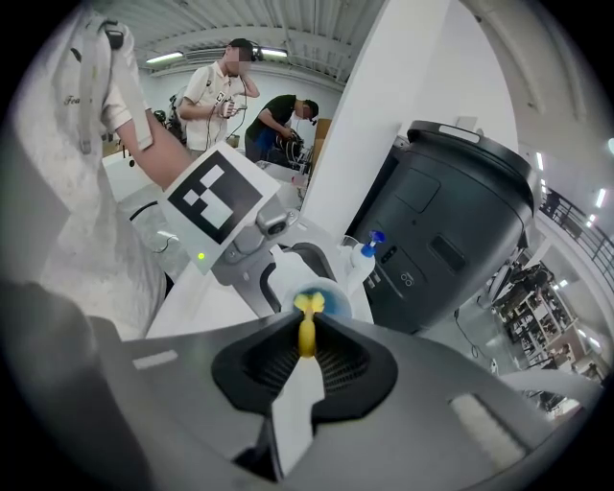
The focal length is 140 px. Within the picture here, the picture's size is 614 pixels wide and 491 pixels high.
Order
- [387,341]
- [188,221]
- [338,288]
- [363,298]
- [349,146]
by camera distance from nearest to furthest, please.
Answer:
[387,341] < [188,221] < [338,288] < [363,298] < [349,146]

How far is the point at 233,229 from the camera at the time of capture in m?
0.101

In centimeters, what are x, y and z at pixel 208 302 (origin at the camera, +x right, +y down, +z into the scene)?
(-21.1, 12.9, 25.0)

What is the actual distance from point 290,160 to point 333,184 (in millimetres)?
1188

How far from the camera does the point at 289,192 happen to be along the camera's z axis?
881 millimetres

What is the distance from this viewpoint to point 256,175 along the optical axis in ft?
0.343

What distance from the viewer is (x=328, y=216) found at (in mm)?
656

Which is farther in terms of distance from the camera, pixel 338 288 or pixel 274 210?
pixel 338 288

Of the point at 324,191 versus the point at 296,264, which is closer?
the point at 296,264

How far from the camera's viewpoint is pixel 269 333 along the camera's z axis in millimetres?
68

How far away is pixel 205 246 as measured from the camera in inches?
3.60

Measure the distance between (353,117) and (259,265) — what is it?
1.846ft

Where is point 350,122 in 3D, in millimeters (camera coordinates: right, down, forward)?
(141, -415, 413)

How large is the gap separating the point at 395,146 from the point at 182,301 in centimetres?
114.8

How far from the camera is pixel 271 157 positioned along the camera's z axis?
57.57 inches

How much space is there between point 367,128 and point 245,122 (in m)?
3.495

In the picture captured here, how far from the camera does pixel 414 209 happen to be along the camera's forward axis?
1.377 ft

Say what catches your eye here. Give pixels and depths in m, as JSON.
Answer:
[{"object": "brush handle", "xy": [308, 336], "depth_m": 0.090}]
